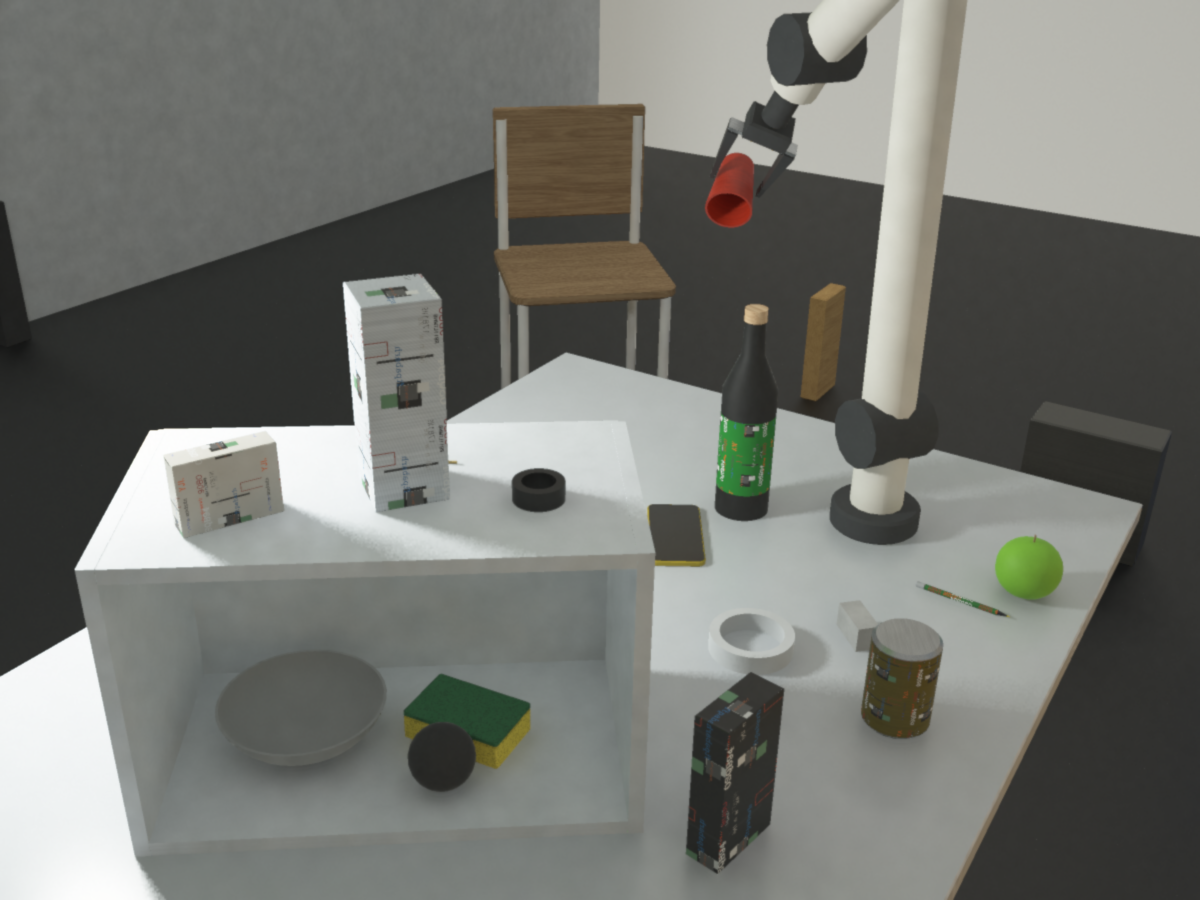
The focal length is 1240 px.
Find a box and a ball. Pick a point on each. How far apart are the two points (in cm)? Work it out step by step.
Box: pixel (224, 483), depth ≈ 106.3 cm
Ball: pixel (441, 756), depth ≈ 118.6 cm
Difference across the image ≈ 31.4 cm
Depth difference = 118.6 - 106.3 = 12.3 cm
Distance = √(difference across the image² + depth difference²) = √(31.4² + 12.3²) = 33.7 cm
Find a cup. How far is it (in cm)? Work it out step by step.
Location: (732, 192)
Edges: (728, 226), (731, 153)
Size in the image = √((731 - 728)² + (226 - 153)²) = 73 px
Real size ≈ 11.1 cm
Depth = focal length × real size / size in the image = 1240 × 11.1 / 73 = 188.5 cm
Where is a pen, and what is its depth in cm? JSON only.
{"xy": [960, 599], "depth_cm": 155.6}
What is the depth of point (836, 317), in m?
3.688
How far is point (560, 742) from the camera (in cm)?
129.0
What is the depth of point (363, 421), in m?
1.091
